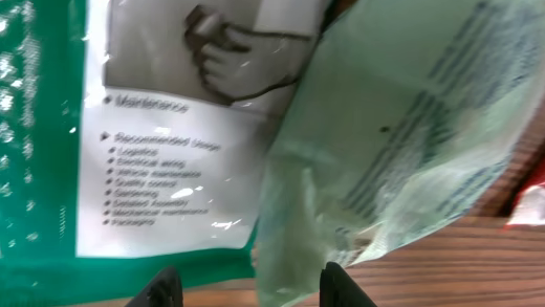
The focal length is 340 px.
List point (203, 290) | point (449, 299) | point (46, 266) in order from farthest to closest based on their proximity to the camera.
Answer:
point (449, 299)
point (203, 290)
point (46, 266)

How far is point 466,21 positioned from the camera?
0.242 ft

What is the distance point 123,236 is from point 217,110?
0.051m

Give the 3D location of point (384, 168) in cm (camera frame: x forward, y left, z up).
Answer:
(8.8, -2.8, -0.4)

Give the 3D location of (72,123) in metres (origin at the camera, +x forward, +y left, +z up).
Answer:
(0.082, 0.050, 0.008)

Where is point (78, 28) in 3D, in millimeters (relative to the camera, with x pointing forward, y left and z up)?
(73, 43, 28)

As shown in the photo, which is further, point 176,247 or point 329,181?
point 176,247

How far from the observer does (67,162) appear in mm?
86

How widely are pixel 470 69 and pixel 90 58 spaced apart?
85 millimetres

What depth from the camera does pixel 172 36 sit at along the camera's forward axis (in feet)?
0.262

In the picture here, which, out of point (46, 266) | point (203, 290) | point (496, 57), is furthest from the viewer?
point (203, 290)

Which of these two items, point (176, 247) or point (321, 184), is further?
point (176, 247)

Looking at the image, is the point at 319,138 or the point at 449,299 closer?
the point at 319,138

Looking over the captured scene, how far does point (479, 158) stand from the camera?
0.090m

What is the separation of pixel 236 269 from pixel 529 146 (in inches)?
5.98

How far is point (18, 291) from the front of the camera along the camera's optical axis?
0.098 m

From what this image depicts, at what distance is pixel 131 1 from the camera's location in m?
0.074

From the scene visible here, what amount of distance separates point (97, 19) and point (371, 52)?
6.2 cm

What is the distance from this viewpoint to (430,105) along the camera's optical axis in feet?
0.264

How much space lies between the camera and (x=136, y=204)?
9.9cm

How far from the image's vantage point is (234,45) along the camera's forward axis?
8.5 centimetres

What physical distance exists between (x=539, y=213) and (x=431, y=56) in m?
0.155
